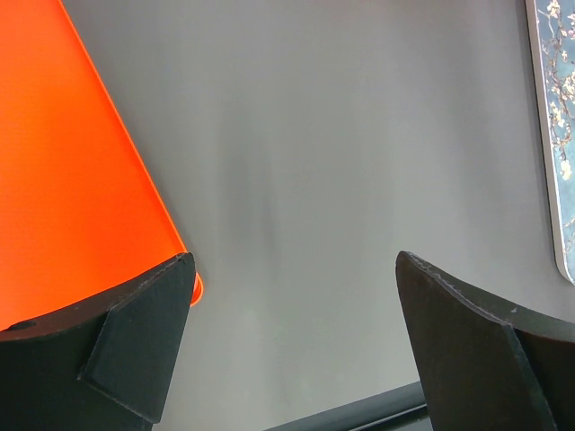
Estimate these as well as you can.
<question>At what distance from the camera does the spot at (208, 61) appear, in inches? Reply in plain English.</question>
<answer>The estimated depth of the spot at (208, 61) from the camera is 11.9 in.</answer>
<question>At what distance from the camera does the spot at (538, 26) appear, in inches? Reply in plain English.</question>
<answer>The estimated depth of the spot at (538, 26) from the camera is 17.4 in.</answer>
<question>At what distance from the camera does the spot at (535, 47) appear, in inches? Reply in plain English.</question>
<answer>The estimated depth of the spot at (535, 47) from the camera is 17.2 in.</answer>
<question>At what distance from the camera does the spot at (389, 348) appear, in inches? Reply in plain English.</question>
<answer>The estimated depth of the spot at (389, 348) from the camera is 14.2 in.</answer>
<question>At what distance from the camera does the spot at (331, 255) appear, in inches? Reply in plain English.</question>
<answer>The estimated depth of the spot at (331, 255) from the camera is 13.4 in.</answer>
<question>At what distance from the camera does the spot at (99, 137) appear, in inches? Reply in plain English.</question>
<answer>The estimated depth of the spot at (99, 137) from the camera is 10.6 in.</answer>
